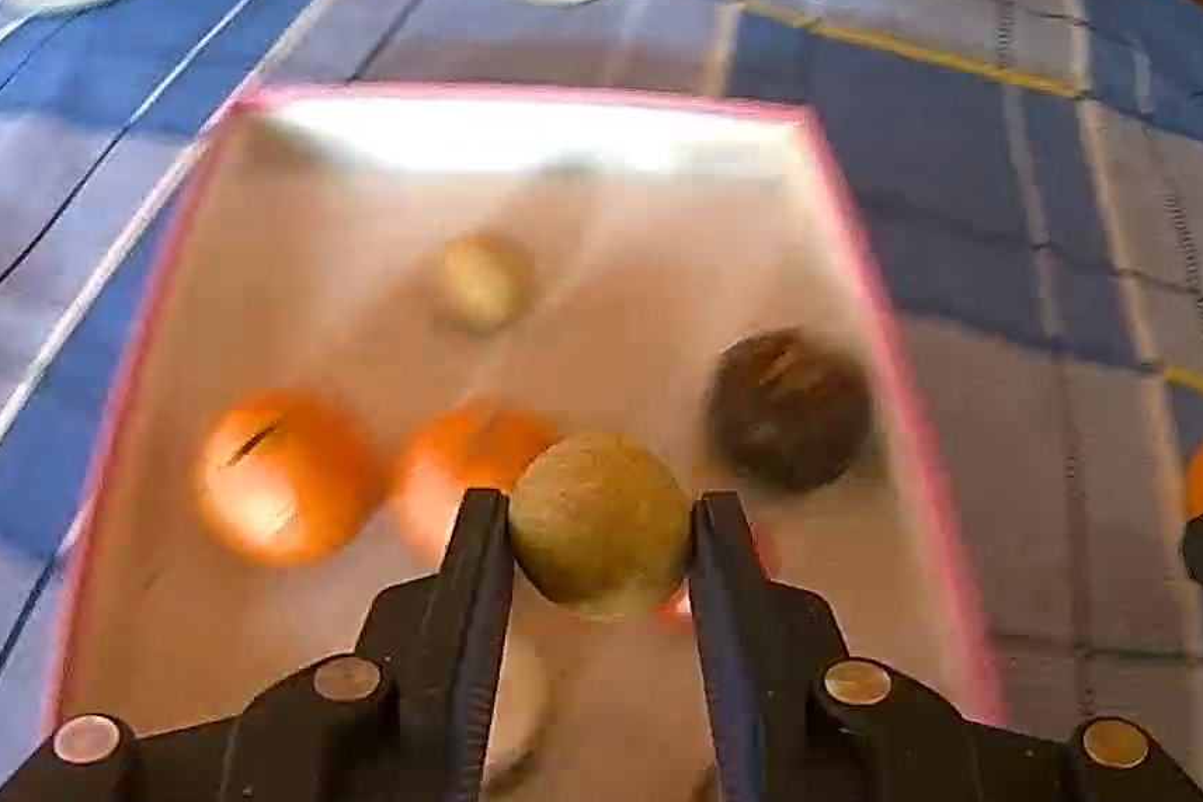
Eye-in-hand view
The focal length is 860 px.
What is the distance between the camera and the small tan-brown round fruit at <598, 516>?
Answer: ~10.7 cm
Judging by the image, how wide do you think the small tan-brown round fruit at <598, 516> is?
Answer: ~2.3 cm
